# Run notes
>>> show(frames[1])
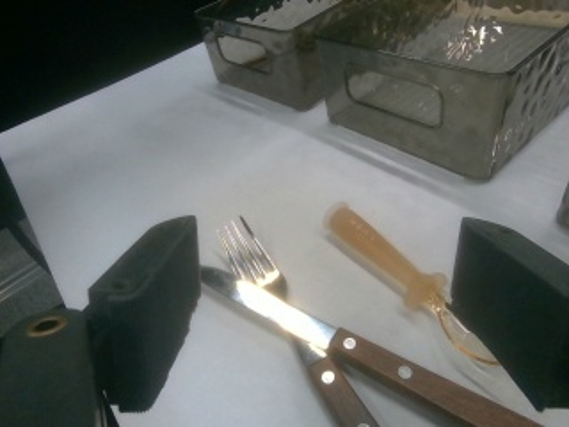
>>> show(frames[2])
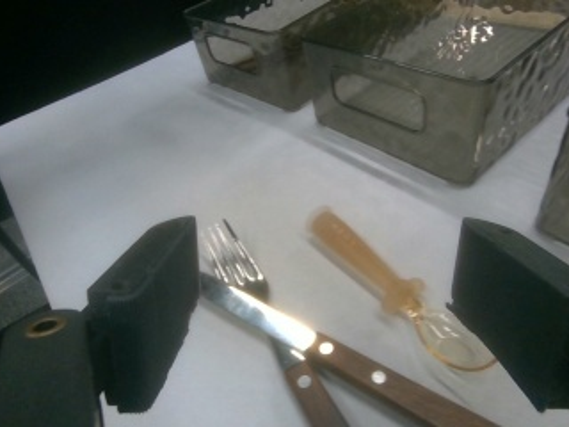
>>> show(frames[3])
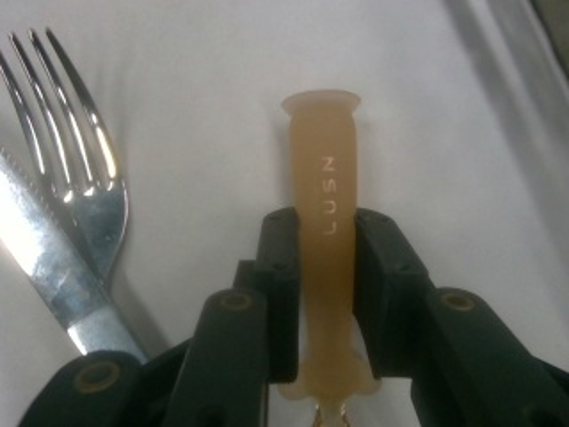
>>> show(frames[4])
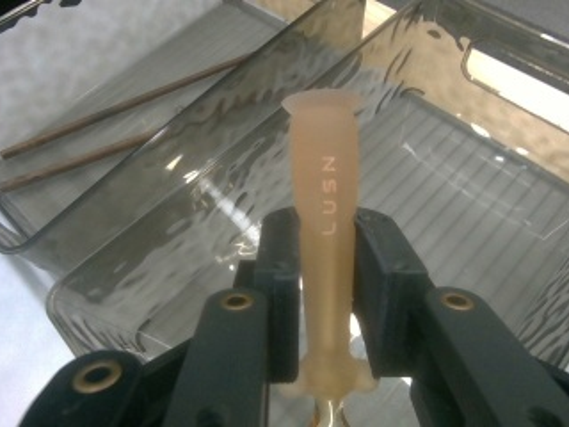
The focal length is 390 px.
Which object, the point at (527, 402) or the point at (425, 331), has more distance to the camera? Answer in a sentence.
The more distant is the point at (425, 331).
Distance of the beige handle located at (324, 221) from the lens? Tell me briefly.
Around 84 millimeters.
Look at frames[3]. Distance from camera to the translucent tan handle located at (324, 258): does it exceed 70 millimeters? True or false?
true
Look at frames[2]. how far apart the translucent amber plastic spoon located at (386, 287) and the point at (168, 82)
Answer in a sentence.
That's roughly 387 millimeters.
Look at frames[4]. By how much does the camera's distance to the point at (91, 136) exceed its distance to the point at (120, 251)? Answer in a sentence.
It's 121 millimeters farther away.
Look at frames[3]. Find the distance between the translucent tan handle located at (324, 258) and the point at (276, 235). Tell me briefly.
12 millimeters or so.
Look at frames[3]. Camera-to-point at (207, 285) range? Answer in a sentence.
That's 114 millimeters.
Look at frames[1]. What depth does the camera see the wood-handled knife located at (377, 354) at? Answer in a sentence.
The camera is 176 millimeters from the wood-handled knife located at (377, 354).
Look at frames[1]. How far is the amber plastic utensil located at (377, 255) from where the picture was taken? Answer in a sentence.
Its depth is about 217 millimeters.
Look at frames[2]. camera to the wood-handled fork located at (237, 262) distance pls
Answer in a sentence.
It's about 251 millimeters away.
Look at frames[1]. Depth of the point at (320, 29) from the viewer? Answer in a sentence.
That's 332 millimeters.
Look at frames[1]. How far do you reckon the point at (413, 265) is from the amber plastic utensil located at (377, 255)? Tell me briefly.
Close to 20 millimeters.
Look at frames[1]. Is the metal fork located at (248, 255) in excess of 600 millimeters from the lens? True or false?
false
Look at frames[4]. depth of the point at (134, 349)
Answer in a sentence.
The depth is 198 millimeters.
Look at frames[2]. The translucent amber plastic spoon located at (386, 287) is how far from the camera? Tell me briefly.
About 208 millimeters from the camera.
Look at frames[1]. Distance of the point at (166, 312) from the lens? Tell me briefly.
Estimated at 77 millimeters.
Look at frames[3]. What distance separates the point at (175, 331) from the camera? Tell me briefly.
Close to 113 millimeters.
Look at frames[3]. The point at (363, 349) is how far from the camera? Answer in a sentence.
I'd estimate 86 millimeters.
